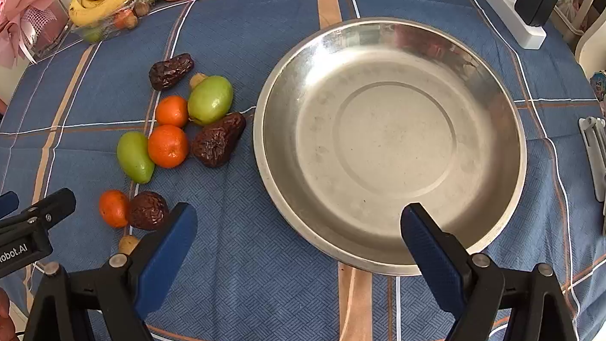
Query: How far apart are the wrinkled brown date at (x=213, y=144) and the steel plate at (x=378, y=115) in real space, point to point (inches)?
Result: About 5.8 inches.
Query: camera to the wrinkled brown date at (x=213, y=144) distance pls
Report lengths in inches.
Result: I'd say 8.2 inches.
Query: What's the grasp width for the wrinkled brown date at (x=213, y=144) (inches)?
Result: I'd put it at 1.3 inches.
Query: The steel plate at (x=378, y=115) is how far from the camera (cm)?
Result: 23.1 centimetres, roughly.
